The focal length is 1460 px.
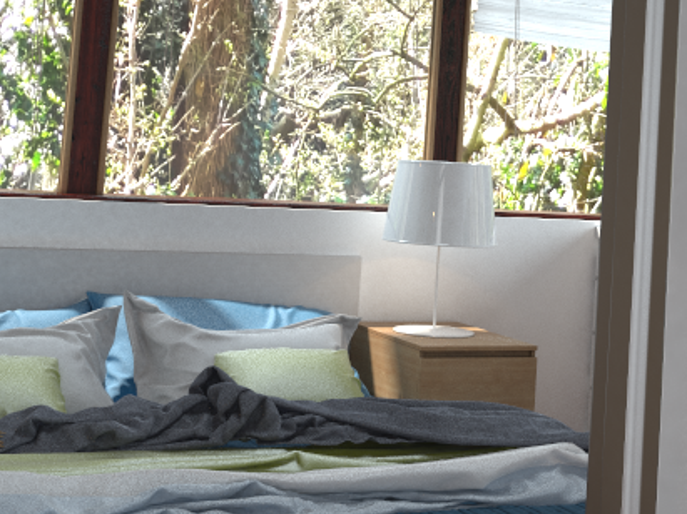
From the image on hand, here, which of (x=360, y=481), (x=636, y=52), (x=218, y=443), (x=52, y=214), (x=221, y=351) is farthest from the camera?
(x=52, y=214)

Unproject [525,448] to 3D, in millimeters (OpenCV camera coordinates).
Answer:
(468, 480, 3827)

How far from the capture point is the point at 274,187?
211 inches

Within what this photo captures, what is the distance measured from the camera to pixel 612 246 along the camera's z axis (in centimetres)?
114

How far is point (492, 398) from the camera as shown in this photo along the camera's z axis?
16.1 feet

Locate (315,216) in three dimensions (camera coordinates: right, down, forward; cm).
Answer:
(-10, -15, 528)

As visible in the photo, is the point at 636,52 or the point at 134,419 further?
the point at 134,419

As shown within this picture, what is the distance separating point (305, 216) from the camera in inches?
207

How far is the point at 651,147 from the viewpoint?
109 centimetres

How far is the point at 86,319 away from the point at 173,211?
24.5 inches

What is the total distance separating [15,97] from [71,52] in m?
0.24

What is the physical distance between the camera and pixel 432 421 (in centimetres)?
392

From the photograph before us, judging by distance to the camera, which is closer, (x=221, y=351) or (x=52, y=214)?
(x=221, y=351)

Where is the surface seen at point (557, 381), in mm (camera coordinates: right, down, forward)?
(825, 471, 5715)

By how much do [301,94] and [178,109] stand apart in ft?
1.53

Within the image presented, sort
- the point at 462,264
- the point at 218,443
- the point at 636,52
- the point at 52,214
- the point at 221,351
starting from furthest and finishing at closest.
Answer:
1. the point at 462,264
2. the point at 52,214
3. the point at 221,351
4. the point at 218,443
5. the point at 636,52

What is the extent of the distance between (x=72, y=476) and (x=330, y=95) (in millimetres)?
2334

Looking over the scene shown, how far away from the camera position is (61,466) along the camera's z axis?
349cm

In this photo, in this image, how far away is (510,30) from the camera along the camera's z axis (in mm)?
5614

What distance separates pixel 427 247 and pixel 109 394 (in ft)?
4.47

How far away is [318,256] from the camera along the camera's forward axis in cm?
526

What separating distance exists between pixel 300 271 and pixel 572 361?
1.20 meters

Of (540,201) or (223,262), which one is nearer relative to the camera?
(223,262)
